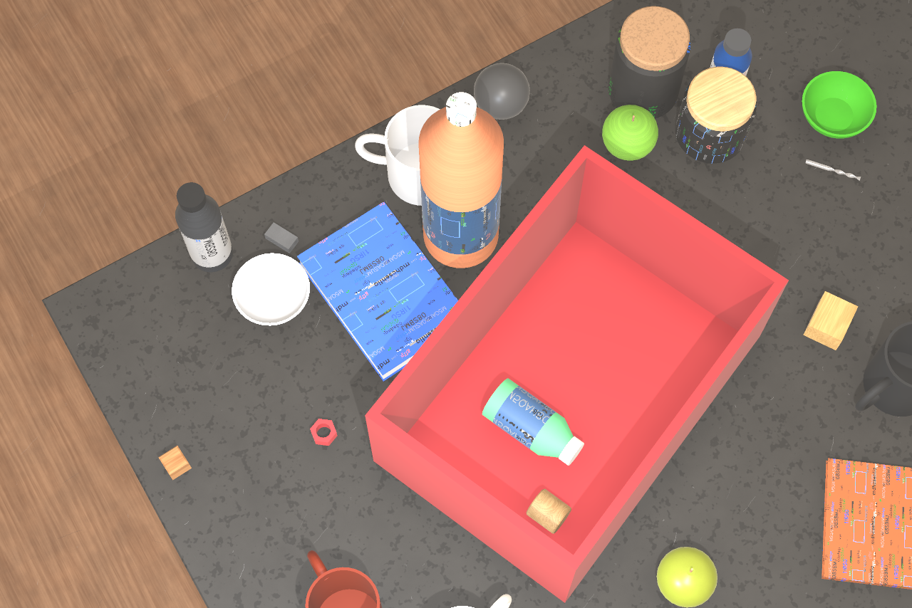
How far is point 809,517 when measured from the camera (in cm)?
172.1

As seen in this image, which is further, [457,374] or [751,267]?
[457,374]

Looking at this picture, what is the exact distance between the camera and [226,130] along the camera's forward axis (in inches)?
108.17

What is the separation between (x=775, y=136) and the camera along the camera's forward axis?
6.202 ft

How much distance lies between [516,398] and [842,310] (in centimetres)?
38.6

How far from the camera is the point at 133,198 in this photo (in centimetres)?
270.1

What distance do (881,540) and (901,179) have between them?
1.448 feet

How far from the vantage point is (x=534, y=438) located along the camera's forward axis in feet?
5.600

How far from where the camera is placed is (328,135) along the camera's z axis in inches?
108.02

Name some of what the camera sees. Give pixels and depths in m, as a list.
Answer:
- nut (320, 425): 1.750 m
- jar (650, 60): 1.779 m

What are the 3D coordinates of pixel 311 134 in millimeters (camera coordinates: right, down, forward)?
(-251, -294, 2744)

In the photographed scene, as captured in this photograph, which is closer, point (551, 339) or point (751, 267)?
point (751, 267)

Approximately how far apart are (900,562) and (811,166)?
480mm

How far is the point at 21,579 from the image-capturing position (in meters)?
2.463

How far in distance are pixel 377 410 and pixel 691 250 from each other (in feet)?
1.279

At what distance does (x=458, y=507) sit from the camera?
165.2 cm

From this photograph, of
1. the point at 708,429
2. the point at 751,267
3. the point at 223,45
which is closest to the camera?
the point at 751,267

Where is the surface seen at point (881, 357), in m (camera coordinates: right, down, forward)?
(0.458, 0.058, 1.700)
